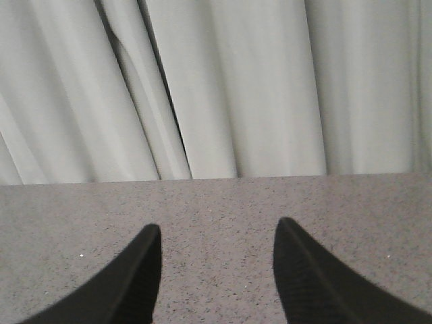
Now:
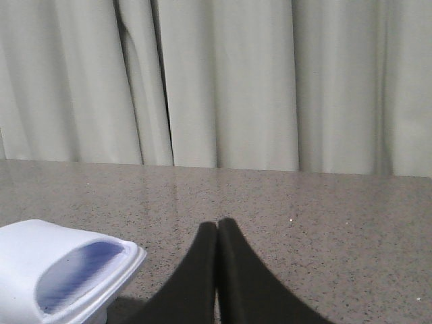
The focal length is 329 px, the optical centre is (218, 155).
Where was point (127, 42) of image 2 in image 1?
[121, 54]
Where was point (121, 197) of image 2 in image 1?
hidden
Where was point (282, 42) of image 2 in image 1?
[295, 37]
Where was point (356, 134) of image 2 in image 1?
[390, 130]
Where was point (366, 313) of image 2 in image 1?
out of view
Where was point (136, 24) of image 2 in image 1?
[127, 35]
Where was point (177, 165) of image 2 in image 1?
[195, 177]
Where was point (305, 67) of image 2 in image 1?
[325, 60]
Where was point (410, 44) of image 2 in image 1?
out of view
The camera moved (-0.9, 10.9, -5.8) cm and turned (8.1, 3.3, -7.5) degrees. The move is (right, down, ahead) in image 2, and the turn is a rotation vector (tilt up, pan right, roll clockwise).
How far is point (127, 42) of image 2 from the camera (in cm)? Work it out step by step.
In image 1: (121, 54)
Lens distortion: small
Corrected for the turn = (121, 54) rotated by (-8.1, -3.3, 7.5) degrees = (115, 89)
Disparity in y = 89 - 42 = 47 px
Pixels from centre = 89 - 155 = -66 px
Depth = (focal length * move down - pixels from centre * move ahead) / disparity = (329 * 10.9 - (-66) * (-5.8)) / 47 = (3586.1 - 382.8) / 47 = 3203.3 / 47 = 68.2 cm
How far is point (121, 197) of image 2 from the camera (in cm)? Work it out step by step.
In image 1: hidden, so can't triangulate
Depth: about 56.6 cm
